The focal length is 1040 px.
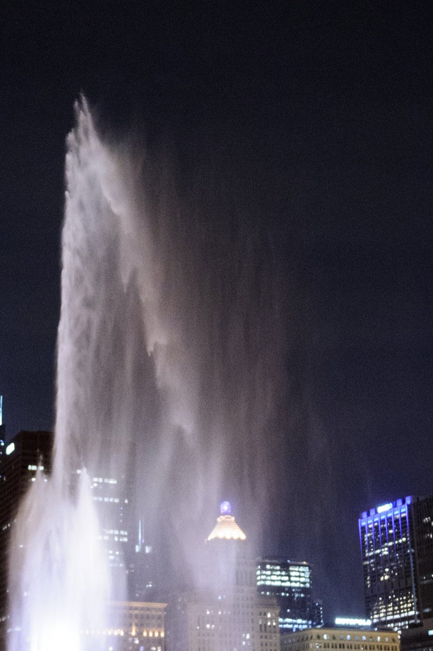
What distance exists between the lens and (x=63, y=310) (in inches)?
2912

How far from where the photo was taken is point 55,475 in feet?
251

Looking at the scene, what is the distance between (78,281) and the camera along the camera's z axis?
74.6 metres

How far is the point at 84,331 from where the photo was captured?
74.8m

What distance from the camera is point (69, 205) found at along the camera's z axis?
7330 cm

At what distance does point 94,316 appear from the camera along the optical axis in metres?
75.8
